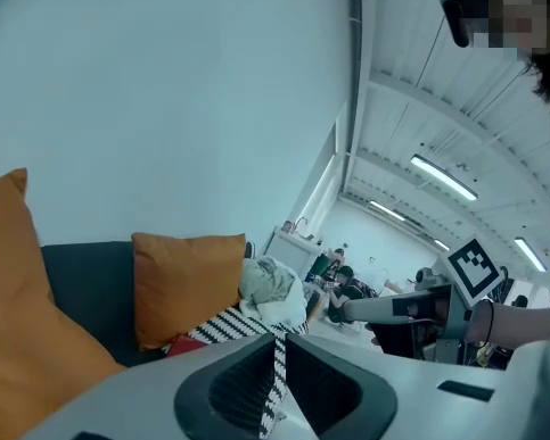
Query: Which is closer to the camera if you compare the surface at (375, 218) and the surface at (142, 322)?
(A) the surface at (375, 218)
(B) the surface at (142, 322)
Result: B
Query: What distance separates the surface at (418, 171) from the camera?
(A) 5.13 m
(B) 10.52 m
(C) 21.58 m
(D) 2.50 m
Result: D
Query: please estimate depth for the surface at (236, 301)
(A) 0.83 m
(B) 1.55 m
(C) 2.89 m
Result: A
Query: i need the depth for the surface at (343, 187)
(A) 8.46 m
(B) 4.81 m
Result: B
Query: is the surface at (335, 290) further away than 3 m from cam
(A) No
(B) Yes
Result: A
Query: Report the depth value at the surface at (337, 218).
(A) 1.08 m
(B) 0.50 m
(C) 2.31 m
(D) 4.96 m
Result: D
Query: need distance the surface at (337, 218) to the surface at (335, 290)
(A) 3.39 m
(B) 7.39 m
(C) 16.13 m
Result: A
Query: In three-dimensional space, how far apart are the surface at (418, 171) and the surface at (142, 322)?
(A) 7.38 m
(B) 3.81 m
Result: B
